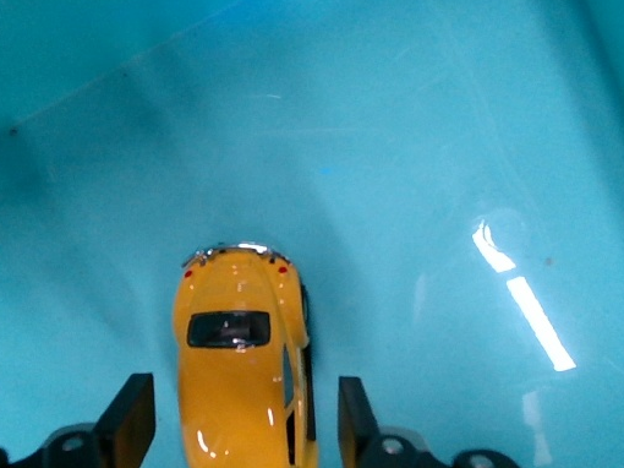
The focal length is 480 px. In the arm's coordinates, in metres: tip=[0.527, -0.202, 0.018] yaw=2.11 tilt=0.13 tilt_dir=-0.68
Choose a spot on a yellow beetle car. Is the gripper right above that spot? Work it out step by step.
Yellow beetle car: at (240, 309)
Going straight down, the gripper lands at: (248, 398)
Error right in the picture ≈ 0.001 m
Error up in the picture ≈ 0.037 m
Picture right, in the arm's axes = (cos(yaw), sin(yaw)) = (cos(2.11), sin(2.11)) = (-0.513, 0.858)
Picture up, in the arm's axes = (-sin(yaw), cos(yaw)) = (-0.858, -0.513)
Move = error right × picture right + error up × picture up = 0.001 × (-0.513, 0.858) + 0.037 × (-0.858, -0.513) = (-0.032, -0.018) m
Target = tip + move = (0.527, -0.202) + (-0.032, -0.018) = (0.495, -0.220) m
Distance to move = √((-0.032)² + (-0.018)²) = 0.037 m
Lined up (within 0.02 m)? 0.037 ≥ 0.02, so no
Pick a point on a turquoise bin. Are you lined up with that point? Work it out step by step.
Turquoise bin: at (425, 113)
Going straight down, the gripper lands at: (248, 398)
Error right in the picture ≈ 0.060 m
Error up in the picture ≈ 0.097 m
Picture right, in the arm's axes = (cos(yaw), sin(yaw)) = (cos(2.11), sin(2.11)) = (-0.513, 0.858)
Picture up, in the arm's axes = (-sin(yaw), cos(yaw)) = (-0.858, -0.513)
Move = error right × picture right + error up × picture up = 0.060 × (-0.513, 0.858) + 0.097 × (-0.858, -0.513) = (-0.114, 0.002) m
Target = tip + move = (0.527, -0.202) + (-0.114, 0.002) = (0.413, -0.200) m
Distance to move = √((-0.114)² + 0.002²) = 0.114 m
Lined up (within 0.02 m)? 0.114 ≥ 0.02, so no
